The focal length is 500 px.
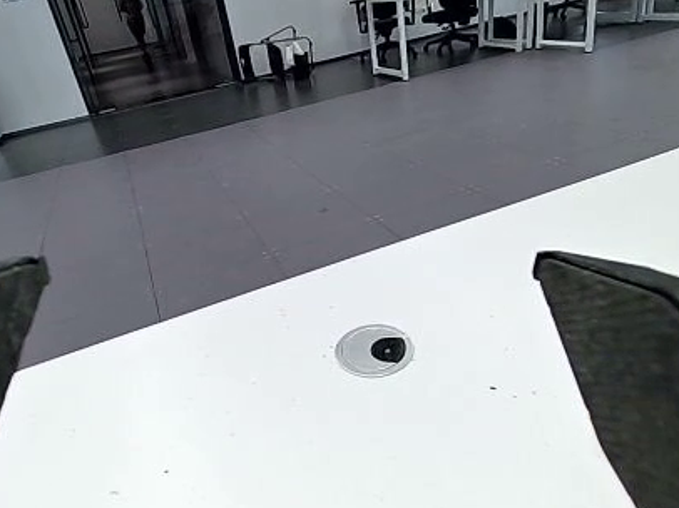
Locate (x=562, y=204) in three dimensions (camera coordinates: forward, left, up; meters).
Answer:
(0.604, -0.263, 0.058)

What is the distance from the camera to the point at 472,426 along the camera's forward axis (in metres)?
0.33

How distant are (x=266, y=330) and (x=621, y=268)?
0.40 meters

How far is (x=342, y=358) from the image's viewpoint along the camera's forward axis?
40.8cm

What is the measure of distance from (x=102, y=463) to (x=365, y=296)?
25.8 cm

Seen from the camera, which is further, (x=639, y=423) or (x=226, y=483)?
(x=226, y=483)

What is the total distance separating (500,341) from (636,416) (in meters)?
0.34

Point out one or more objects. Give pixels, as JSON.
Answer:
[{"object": "dark glass doorway", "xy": [112, 4]}]

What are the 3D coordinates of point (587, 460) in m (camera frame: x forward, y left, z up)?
(0.292, -0.142, -0.118)

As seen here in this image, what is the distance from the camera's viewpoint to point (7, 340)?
0.269 feet

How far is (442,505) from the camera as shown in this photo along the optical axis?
0.28 metres

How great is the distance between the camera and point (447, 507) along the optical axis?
278 mm

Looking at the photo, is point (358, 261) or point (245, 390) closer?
point (245, 390)

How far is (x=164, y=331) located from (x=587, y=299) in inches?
18.01

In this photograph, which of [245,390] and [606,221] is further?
[606,221]

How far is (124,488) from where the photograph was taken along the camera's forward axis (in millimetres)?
320

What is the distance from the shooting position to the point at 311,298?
498mm

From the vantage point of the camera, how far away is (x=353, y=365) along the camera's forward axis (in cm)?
39.9
